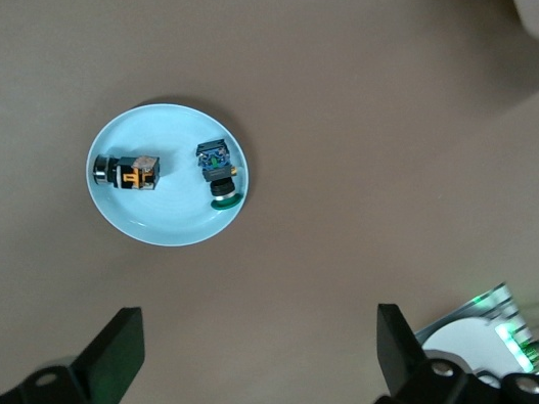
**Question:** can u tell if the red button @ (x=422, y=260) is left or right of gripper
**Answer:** not in this picture

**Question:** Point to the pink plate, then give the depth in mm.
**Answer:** not in the image

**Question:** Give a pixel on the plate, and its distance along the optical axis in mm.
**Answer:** (x=167, y=212), 504 mm

